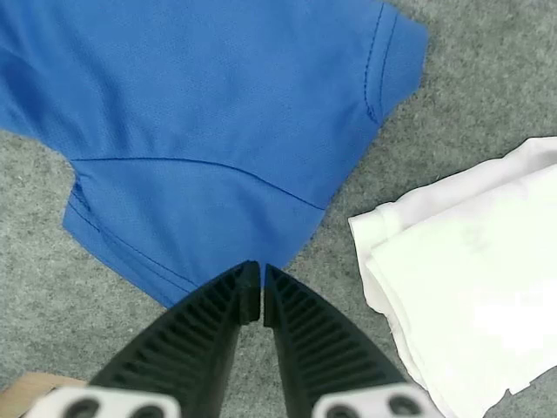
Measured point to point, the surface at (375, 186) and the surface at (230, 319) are 156 mm apart.
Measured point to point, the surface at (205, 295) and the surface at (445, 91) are 193 mm apart.
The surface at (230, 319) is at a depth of 109 mm.
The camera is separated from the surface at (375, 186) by 241 mm.
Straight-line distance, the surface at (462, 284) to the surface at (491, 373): 66 mm.
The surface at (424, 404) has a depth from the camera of 74 mm.
